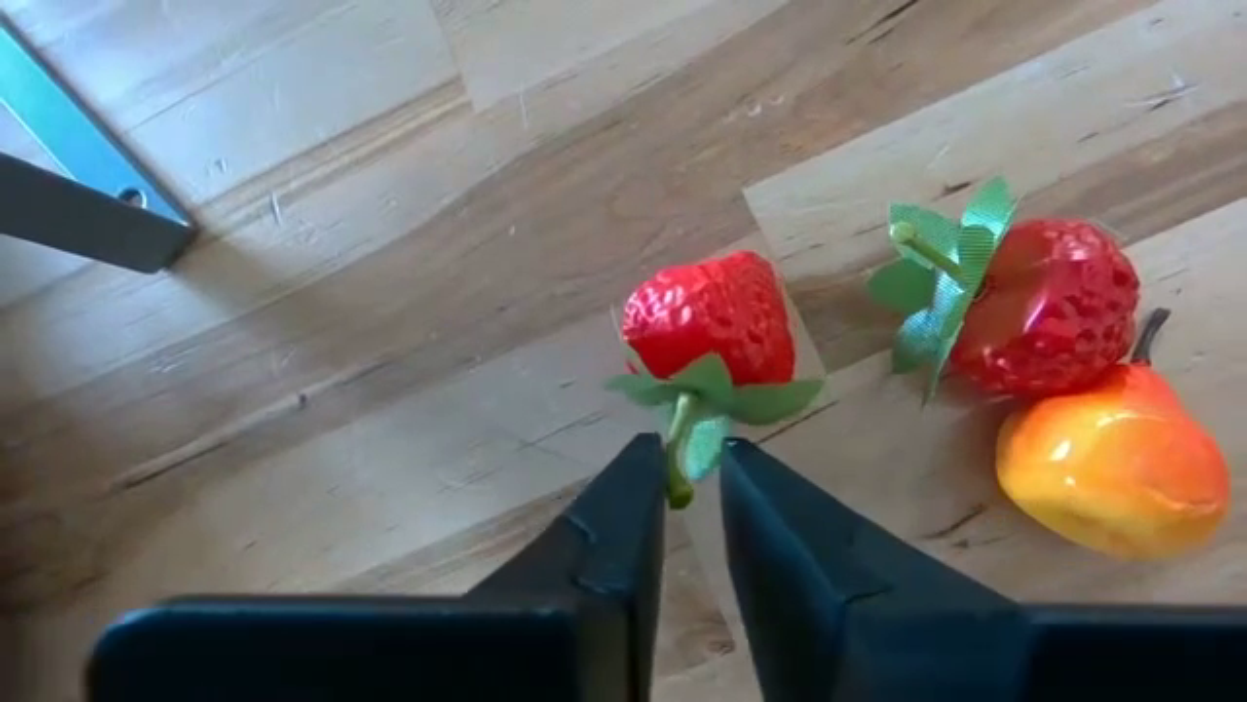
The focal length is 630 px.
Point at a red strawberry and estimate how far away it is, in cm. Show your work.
Pixel: (1045, 334)
Endpoints: (1019, 394), (1094, 227)
Size in pixels = sqrt((1094 - 1019)^2 + (394 - 227)^2) = 183 px
Physical size: about 3.0 cm
Distance = focal length * physical size / size in pixels = 630 * 3.0 / 183 = 10.3 cm
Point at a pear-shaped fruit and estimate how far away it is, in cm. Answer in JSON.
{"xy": [1111, 465], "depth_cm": 9.7}
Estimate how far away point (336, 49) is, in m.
0.155
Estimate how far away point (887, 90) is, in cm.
13.5
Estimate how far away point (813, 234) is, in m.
0.134
